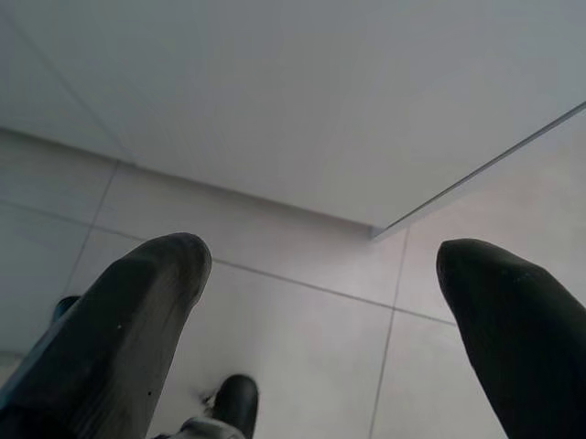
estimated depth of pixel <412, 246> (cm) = 66.2
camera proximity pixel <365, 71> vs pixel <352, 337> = pixel <365, 71>
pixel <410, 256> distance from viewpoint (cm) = 65.9
